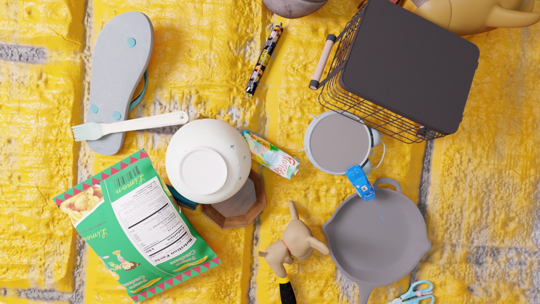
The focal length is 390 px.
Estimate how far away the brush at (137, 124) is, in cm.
69.1
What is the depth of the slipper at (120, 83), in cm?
70.7
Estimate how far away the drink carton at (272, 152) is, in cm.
72.7
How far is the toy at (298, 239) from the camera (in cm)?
71.8
